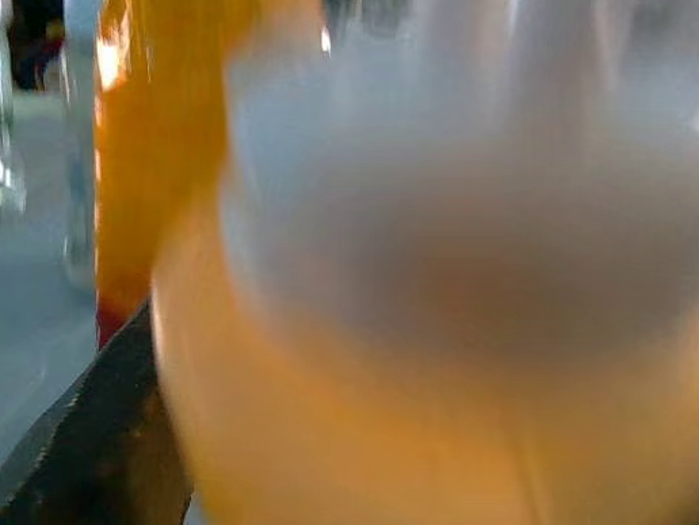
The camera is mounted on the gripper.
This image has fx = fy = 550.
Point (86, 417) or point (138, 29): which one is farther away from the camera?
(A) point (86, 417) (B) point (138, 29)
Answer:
(B)
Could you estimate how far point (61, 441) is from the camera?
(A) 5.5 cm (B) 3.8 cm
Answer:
(A)
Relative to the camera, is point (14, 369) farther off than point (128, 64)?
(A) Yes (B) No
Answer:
(A)
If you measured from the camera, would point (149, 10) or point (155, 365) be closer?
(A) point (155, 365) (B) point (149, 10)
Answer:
(A)
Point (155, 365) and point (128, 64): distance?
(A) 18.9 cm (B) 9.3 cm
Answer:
(B)
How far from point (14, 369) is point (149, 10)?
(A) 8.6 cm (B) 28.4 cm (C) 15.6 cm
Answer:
(C)
